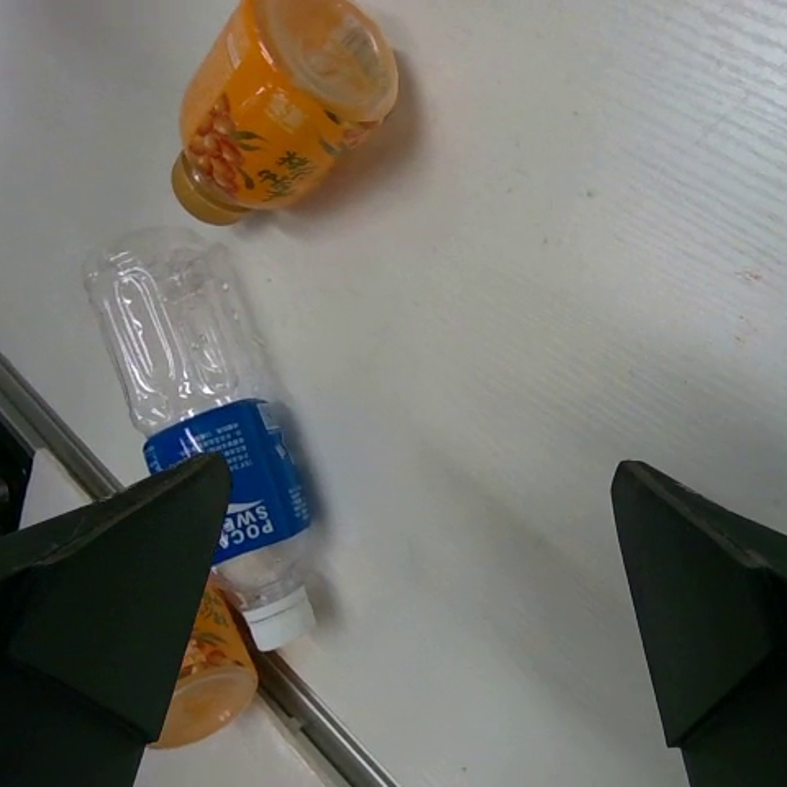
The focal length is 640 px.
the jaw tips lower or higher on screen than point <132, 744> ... higher
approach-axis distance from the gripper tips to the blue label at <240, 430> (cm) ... 10
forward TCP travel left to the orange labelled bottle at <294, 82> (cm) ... 14
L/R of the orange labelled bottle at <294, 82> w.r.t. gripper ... left
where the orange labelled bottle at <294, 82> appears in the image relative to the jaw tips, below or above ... above
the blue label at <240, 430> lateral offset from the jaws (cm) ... left by 9
